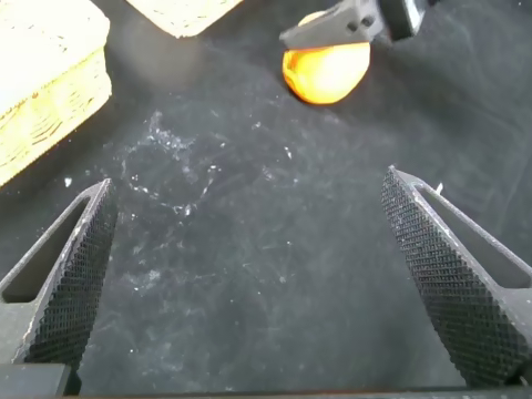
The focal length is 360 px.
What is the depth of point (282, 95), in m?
0.339
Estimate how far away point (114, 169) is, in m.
0.278
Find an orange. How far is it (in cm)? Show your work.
Pixel: (324, 71)
Edge pixels: (284, 79), (365, 71)
Size in pixels = √((365 - 284)² + (79 - 71)²) = 81 px
True size ≈ 6.9 cm
Distance = focal length × true size / size in pixels = 360 × 6.9 / 81 = 30.7 cm
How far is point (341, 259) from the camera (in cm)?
28.3
